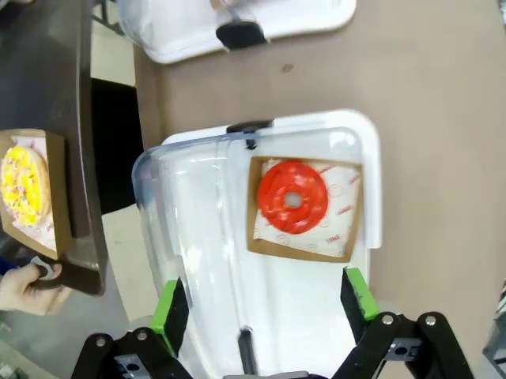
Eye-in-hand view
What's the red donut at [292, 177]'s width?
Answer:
Around 9.0 centimeters, I'd say.
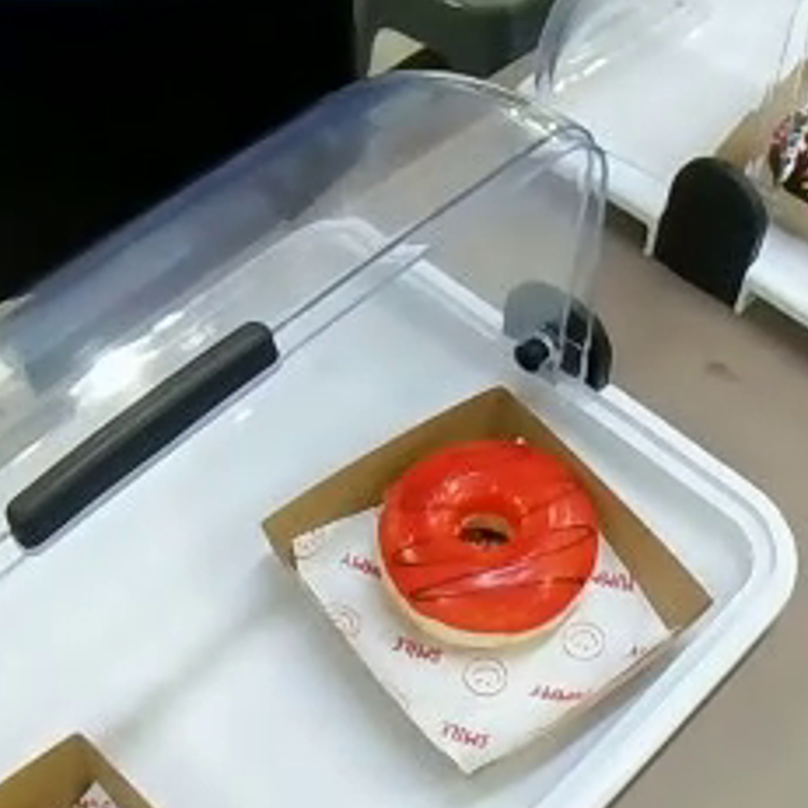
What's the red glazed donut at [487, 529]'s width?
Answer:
Around 8.9 centimeters, I'd say.
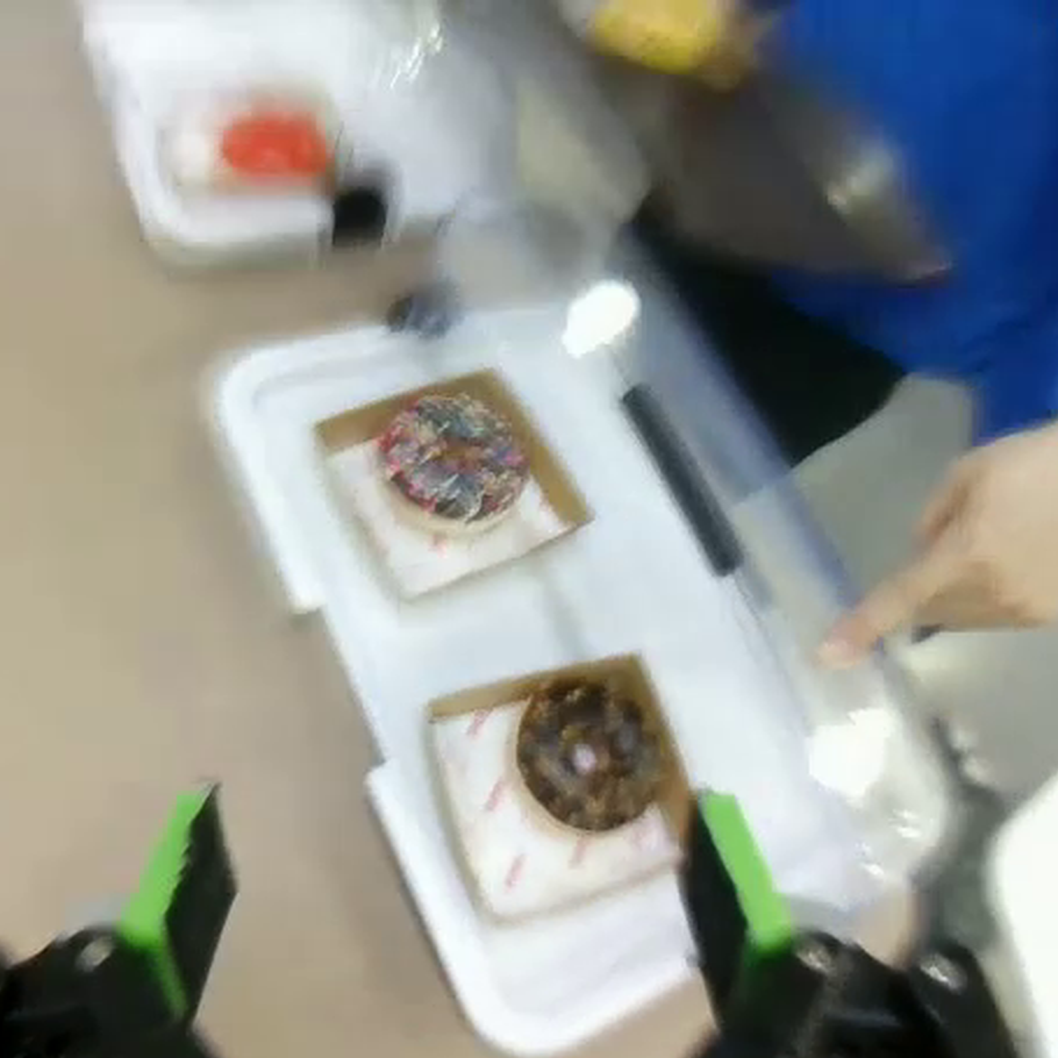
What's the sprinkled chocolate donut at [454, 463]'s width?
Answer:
Around 9.1 centimeters, I'd say.
